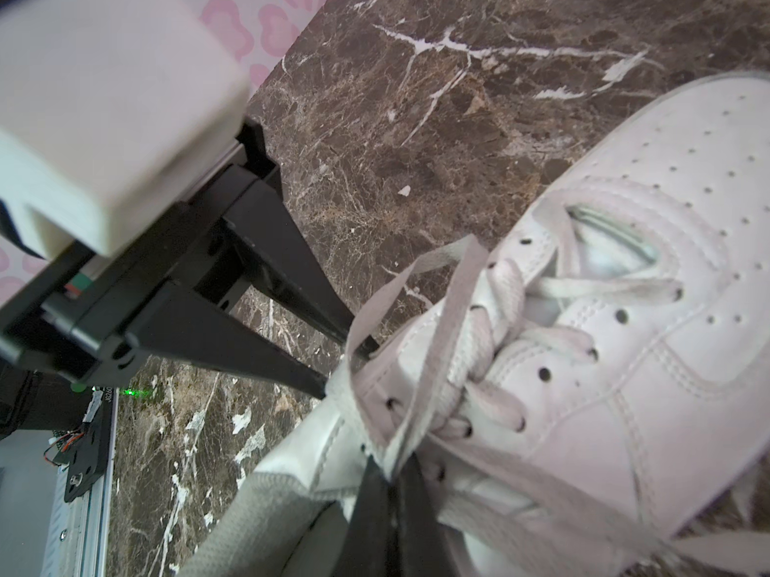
- In order to align with the shoe at (763, 554), should the arm translate left or right?
- right
